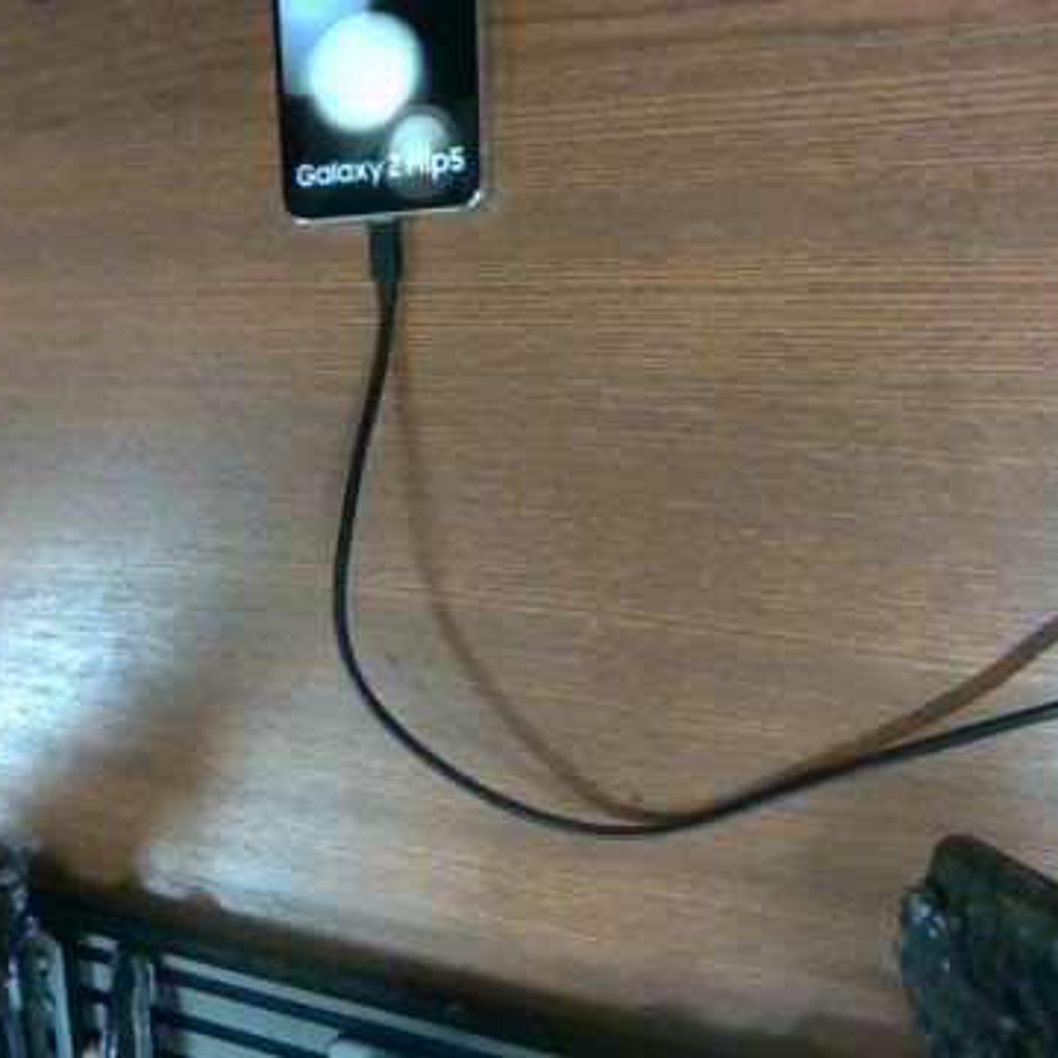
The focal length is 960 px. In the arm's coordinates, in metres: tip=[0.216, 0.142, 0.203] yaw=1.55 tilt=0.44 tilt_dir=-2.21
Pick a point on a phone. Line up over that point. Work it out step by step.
Phone: at (377, 57)
Going straight down, the gripper lands at: (724, 526)
Error right in the image ~ -0.111 m
Error up in the image ~ 0.143 m
Image right, in the arm's axes = (cos(yaw), sin(yaw)) = (cos(1.55), sin(1.55)) = (0.021, 1.000)
Image up, in the arm's axes = (-sin(yaw), cos(yaw)) = (-1.000, 0.021)
Move = error right * image right + error up * image up = -0.111 * (0.021, 1.000) + 0.143 * (-1.000, 0.021) = (-0.145, -0.108) m
Goal = tip + move = (0.216, 0.142) + (-0.145, -0.108) = (0.071, 0.034) m
Distance to move = sqrt((-0.145)**2 + (-0.108)**2) = 0.181 m
Lined up already (within 0.02 m)? 0.181 >= 0.02, so no
